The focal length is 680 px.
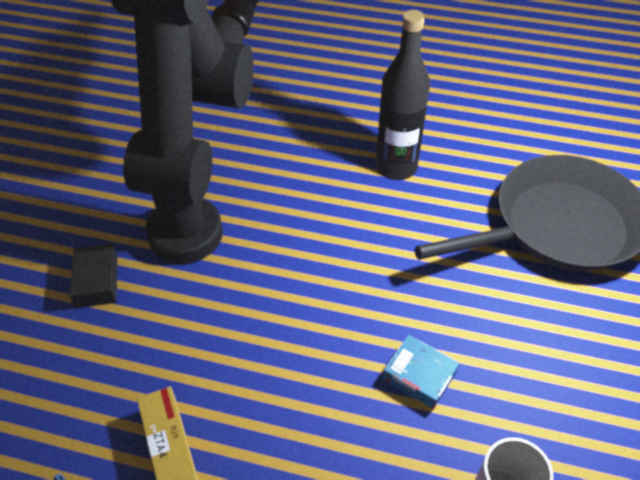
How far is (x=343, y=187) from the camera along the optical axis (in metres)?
1.19

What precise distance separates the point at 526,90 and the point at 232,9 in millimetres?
618

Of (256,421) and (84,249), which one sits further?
(84,249)

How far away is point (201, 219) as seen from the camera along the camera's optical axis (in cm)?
107.3

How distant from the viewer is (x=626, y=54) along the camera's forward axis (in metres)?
1.43

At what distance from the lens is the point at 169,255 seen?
1.06 metres

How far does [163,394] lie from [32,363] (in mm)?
217

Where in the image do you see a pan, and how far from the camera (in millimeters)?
[561,215], 1139 millimeters

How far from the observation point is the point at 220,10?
1.09m

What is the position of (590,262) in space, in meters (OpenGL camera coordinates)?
(0.426, -0.035, -1.077)

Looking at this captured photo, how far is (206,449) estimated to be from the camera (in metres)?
0.89

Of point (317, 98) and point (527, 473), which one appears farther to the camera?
point (317, 98)

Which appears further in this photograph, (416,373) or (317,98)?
(317,98)

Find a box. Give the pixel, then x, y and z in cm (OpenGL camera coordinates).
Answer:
(94, 276), at (-33.9, -5.5, -102.8)

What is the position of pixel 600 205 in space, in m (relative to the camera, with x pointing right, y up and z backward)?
(0.473, 0.058, -1.153)

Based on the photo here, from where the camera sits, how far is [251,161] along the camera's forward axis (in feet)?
4.03

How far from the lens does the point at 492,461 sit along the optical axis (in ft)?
2.74

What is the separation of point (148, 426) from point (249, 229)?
1.233 ft

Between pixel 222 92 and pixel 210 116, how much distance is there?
0.35 m
